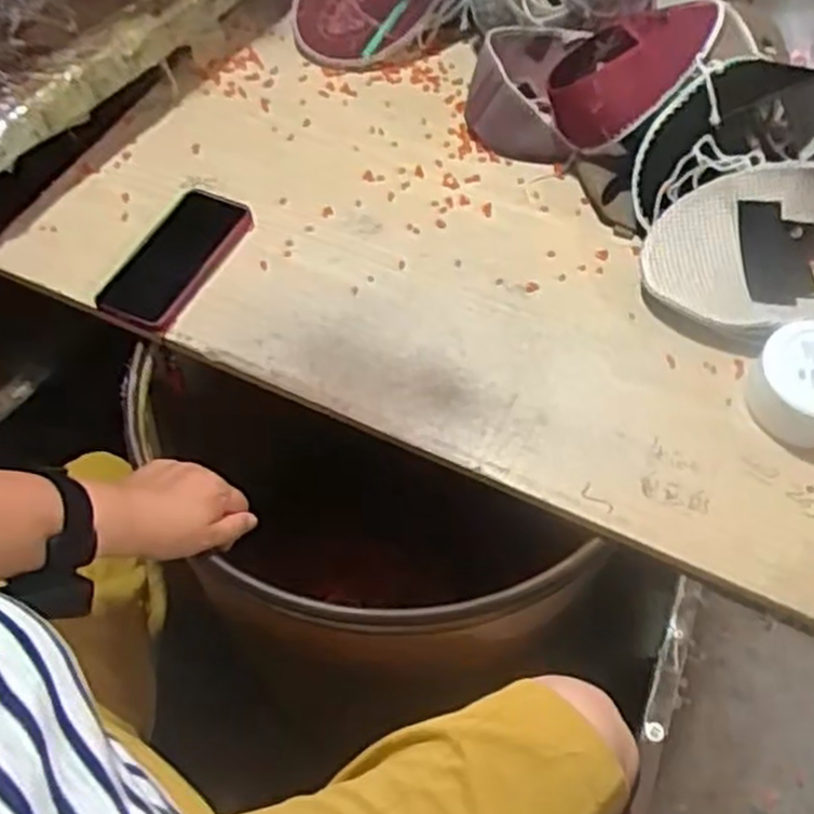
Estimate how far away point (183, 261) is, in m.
0.769
